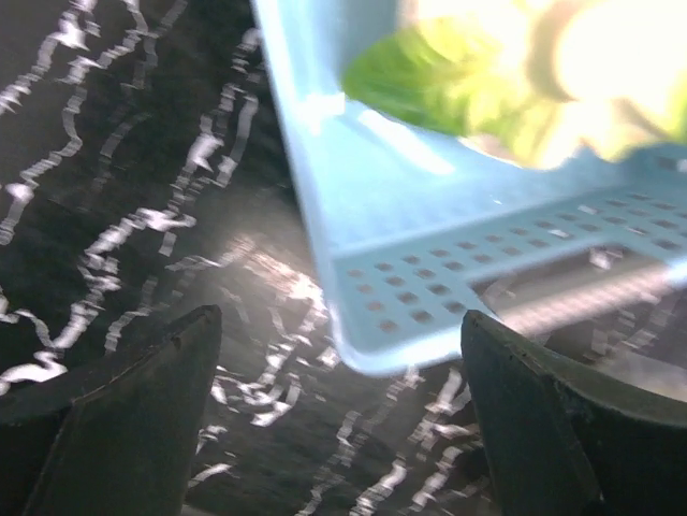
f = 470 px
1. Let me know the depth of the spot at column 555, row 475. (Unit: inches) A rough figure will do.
Close to 3 inches.
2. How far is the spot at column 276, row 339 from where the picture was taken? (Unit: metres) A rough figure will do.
Somewhere near 0.25 metres.
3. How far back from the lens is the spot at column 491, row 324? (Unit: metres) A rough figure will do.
0.12 metres from the camera.
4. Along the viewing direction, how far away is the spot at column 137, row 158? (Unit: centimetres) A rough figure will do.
Around 21 centimetres.
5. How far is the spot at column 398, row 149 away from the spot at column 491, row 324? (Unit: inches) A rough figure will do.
Looks like 5 inches.
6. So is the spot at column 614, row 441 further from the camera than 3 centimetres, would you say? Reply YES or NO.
YES.
